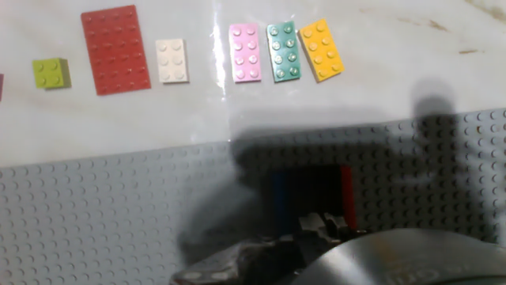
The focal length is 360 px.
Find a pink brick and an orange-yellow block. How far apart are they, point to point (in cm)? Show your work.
Pink brick: at (243, 32), depth: about 20.7 cm
Orange-yellow block: at (319, 44), depth: about 20.7 cm
Offset in the image plane: about 4.4 cm
Depth offset = 20.7 - 20.7 = 0.0 cm
Distance = sqrt(offset in the image plane^2 + depth offset^2) = sqrt(4.4^2 + 0.0^2) = 4.4 cm
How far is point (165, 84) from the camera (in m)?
0.216
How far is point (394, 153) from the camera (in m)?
0.221
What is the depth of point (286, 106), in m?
0.218
